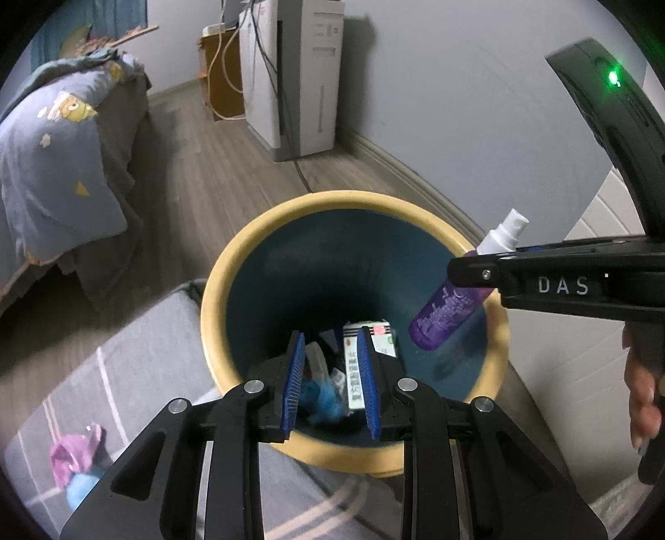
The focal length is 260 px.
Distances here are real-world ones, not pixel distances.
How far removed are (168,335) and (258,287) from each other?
0.104 meters

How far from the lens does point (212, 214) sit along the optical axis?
0.636m

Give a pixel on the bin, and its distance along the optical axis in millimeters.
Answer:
(233, 266), 210 millimeters

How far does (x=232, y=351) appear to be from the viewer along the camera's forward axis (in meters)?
0.177

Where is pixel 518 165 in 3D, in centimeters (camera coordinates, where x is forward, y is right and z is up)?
(39.1, 38.6, 22.5)

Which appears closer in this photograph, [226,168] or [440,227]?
[440,227]

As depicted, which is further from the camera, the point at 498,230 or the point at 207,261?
the point at 207,261

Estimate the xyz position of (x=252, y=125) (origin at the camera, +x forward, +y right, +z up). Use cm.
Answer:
(89.0, -33.1, 61.3)

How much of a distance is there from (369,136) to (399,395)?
33.76 inches

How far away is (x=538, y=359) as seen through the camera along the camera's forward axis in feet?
1.154

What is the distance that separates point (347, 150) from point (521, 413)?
96.8 cm

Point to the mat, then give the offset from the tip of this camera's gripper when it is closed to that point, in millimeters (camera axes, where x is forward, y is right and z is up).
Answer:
(137, 353), offset (49, -182, -39)

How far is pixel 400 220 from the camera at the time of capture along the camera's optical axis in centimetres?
27.3

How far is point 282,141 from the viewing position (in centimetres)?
75.3

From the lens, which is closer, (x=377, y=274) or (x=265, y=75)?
(x=377, y=274)

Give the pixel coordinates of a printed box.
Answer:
[352,368]

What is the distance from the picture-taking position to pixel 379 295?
378 millimetres

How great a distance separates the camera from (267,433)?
0.064m

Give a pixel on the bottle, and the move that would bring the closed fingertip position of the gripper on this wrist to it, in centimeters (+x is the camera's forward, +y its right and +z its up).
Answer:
(450, 310), offset (3.4, 8.2, 1.0)

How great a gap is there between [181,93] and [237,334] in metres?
2.831

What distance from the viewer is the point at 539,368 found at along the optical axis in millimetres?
349
